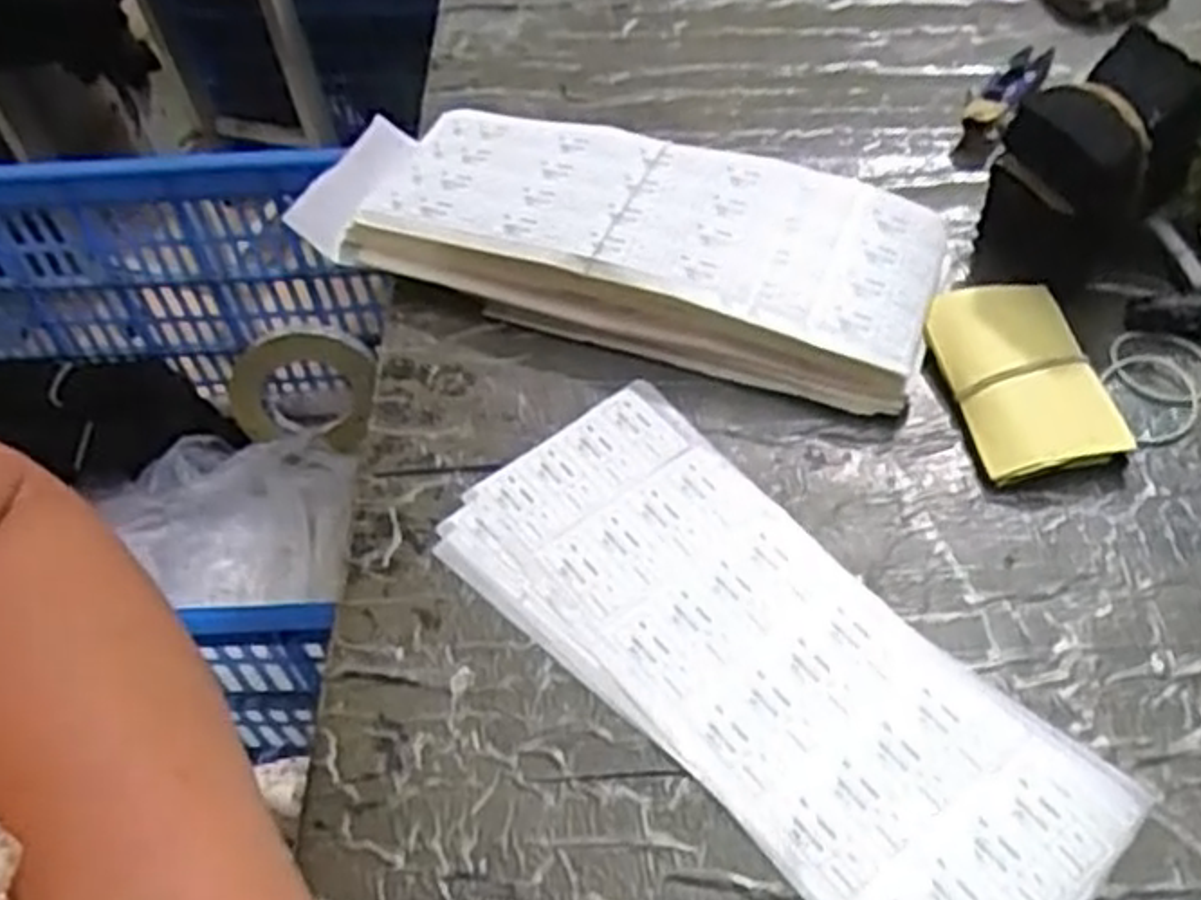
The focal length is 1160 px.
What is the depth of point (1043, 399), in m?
0.485
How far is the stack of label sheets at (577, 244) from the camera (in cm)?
54.4
